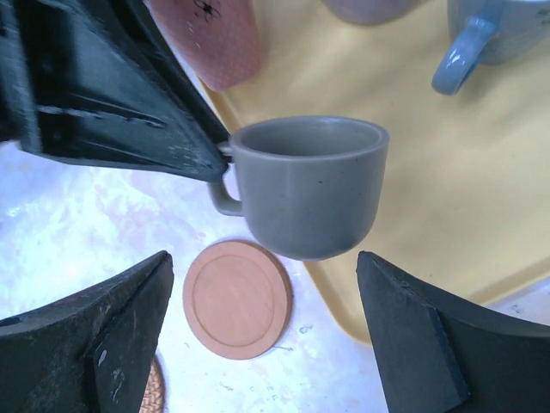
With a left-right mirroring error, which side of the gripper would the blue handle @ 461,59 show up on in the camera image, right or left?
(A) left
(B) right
A
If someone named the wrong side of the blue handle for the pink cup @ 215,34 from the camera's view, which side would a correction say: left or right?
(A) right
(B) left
B
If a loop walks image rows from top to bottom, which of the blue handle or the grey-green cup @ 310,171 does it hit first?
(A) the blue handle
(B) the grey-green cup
A
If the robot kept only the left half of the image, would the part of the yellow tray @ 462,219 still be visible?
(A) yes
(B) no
B
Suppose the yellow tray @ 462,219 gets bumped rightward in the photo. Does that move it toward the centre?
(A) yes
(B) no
B
